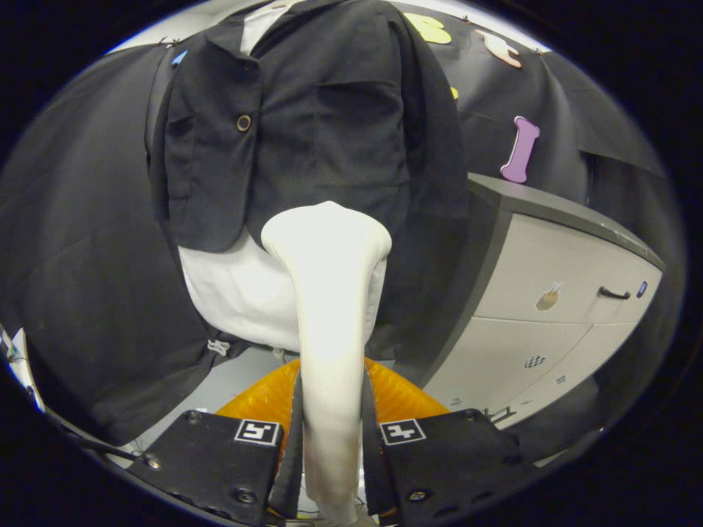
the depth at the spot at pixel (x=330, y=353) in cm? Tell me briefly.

Close to 11.4 cm.

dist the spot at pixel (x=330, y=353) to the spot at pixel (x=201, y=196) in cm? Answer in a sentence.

They're about 28.3 cm apart.

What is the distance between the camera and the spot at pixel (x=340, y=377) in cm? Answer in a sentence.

It's 10.6 cm away.

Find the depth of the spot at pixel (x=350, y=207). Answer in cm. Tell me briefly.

Somewhere near 24.4 cm.

